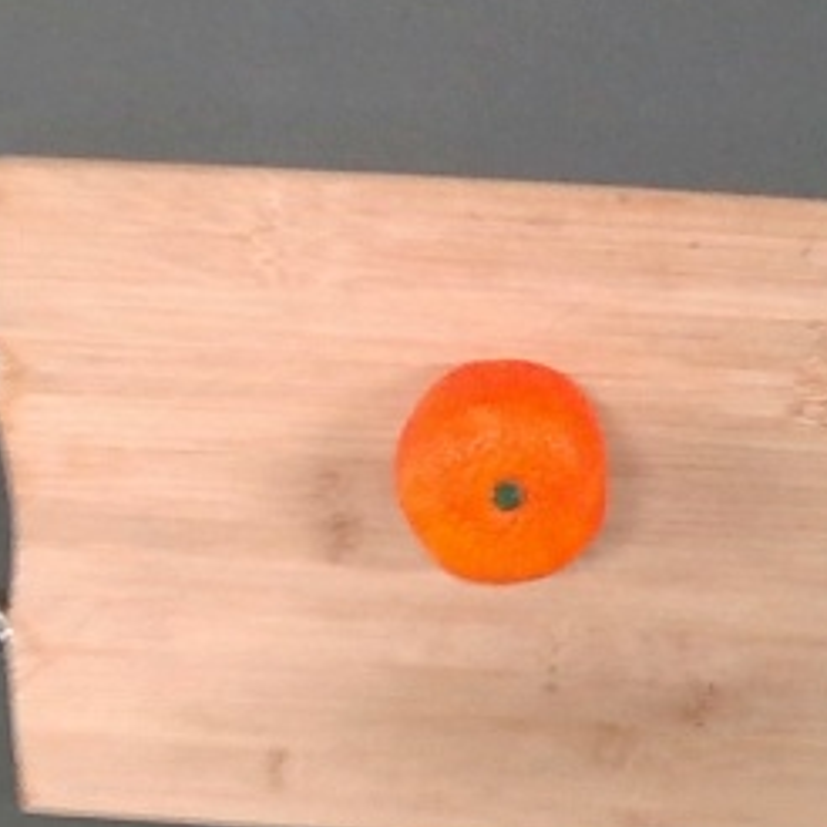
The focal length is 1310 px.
Q: Identify which is larger in the physical world, the cutting board at column 243, row 647 or the orange at column 499, row 448.
A: cutting board
Q: In the image, should the cutting board at column 243, row 647 move up or down to reach the orange at column 499, row 448?
A: up
Q: To bring the orange at column 499, row 448 to the cutting board at column 243, row 647, should the robot move it toward the left or the right side of the image?
A: left
